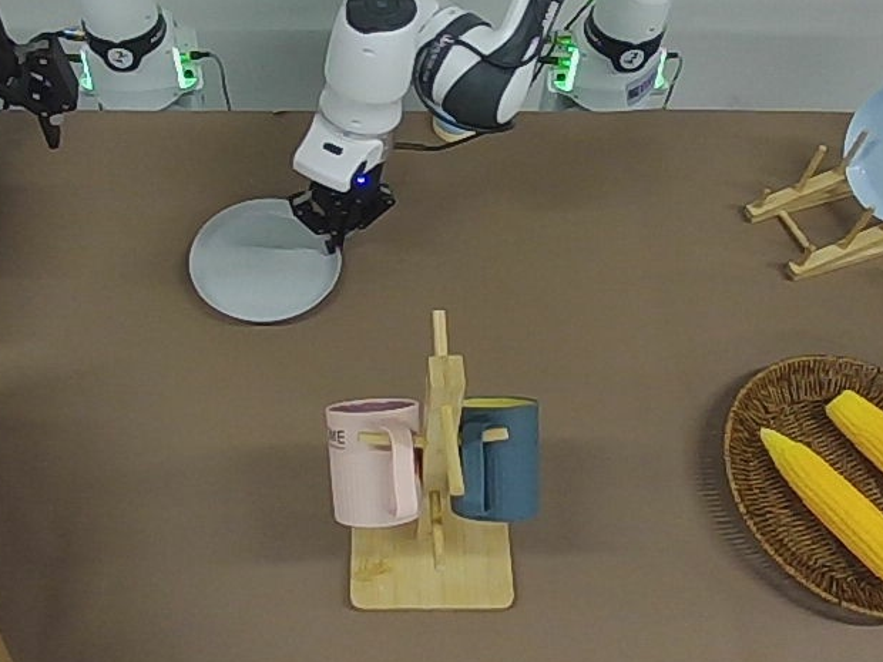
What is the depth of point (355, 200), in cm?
102.0
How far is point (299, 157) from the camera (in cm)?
90.3
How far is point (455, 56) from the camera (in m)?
0.877
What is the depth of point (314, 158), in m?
0.902
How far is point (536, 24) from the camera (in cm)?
86.1
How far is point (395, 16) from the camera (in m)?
0.825
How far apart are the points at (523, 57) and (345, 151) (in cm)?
20.4
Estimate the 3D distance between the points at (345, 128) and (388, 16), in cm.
13.1
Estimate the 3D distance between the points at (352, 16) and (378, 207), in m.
0.281
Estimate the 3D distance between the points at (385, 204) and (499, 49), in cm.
26.0
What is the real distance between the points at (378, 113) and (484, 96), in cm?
11.0
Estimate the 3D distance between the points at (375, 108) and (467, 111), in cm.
9.4
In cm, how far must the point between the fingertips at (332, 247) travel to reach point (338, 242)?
2.2
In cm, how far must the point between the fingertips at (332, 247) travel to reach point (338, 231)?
3.6
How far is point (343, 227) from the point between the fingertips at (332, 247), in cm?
5.3
